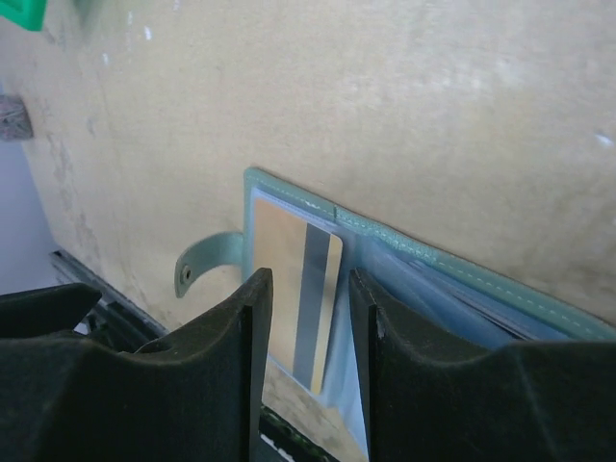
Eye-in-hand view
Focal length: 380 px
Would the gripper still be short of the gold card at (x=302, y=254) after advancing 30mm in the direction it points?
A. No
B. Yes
A. No
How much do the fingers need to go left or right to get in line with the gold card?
4mm to the left
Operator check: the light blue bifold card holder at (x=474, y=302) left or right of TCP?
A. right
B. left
A. right
